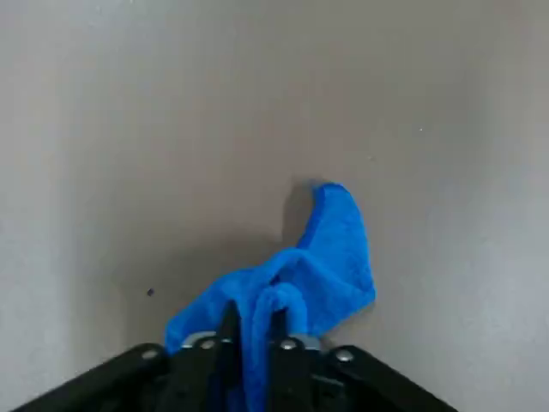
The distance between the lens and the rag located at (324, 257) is 16.9 centimetres.
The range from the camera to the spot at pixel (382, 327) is 18.7 centimetres.
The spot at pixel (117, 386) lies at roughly 9.0 centimetres from the camera.
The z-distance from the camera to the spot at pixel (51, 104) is 16.1 centimetres.
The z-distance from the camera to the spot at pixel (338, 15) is 17.7 centimetres.
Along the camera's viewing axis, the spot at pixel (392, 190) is 18.5 centimetres out.
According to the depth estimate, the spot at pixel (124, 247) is 16.8 centimetres from the camera.
